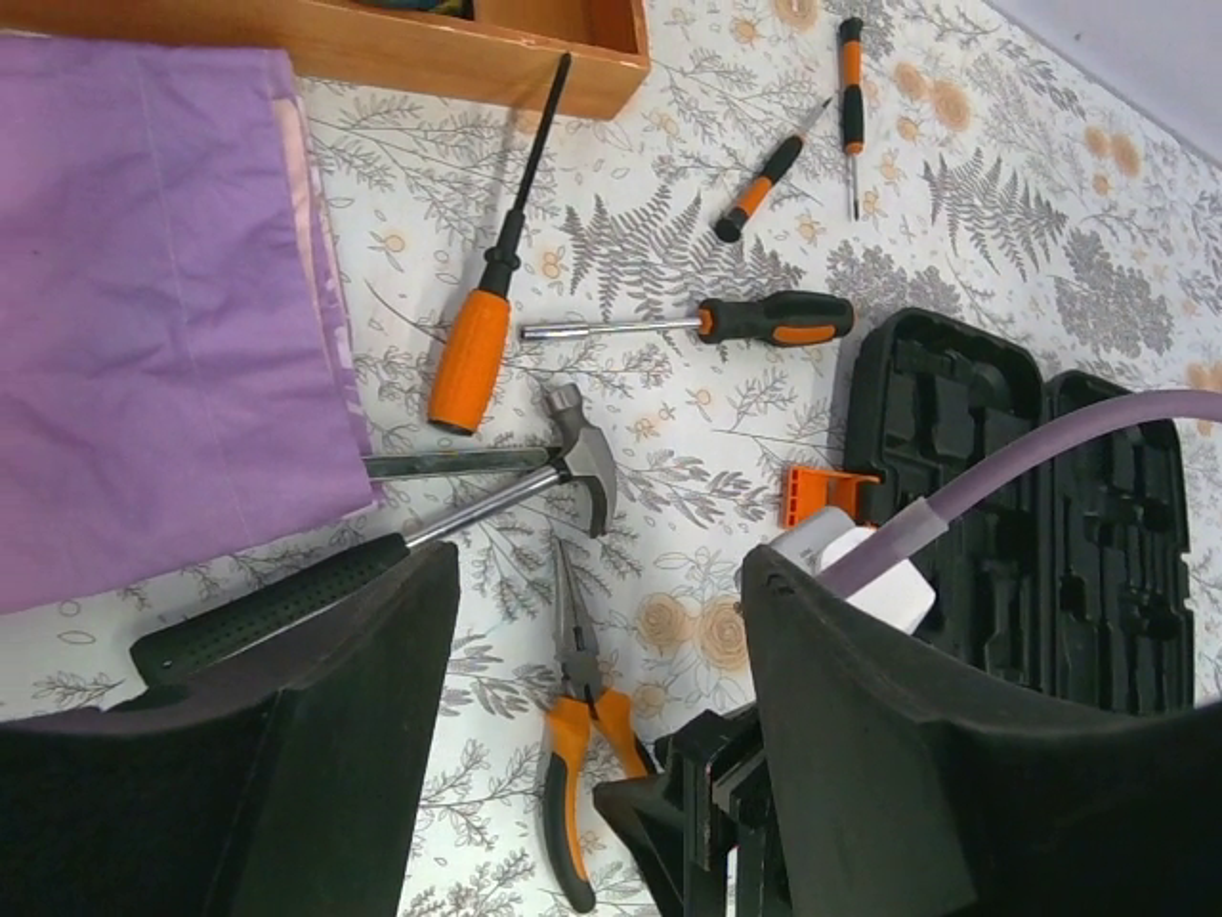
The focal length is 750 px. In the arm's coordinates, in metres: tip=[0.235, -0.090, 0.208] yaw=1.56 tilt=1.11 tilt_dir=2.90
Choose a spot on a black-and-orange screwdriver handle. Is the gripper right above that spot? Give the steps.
Black-and-orange screwdriver handle: at (787, 319)
Going straight down, the gripper lands at: (412, 586)
Offset right in the image ≈ 0.188 m
Offset up in the image ≈ 0.146 m
Image right, in the arm's axes = (cos(yaw), sin(yaw)) = (cos(1.56), sin(1.56)) = (0.011, 1.000)
Image up, in the arm's axes = (-sin(yaw), cos(yaw)) = (-1.000, 0.011)
Move = offset right · image right + offset up · image up = 0.188 · (0.011, 1.000) + 0.146 · (-1.000, 0.011) = (-0.144, 0.190) m
Goal = tip + move = (0.235, -0.090) + (-0.144, 0.190) = (0.091, 0.100) m
Length of the move = √((-0.144)² + 0.190²) = 0.238 m
Lined up (within 0.02 m)? 0.238 ≥ 0.02, so no
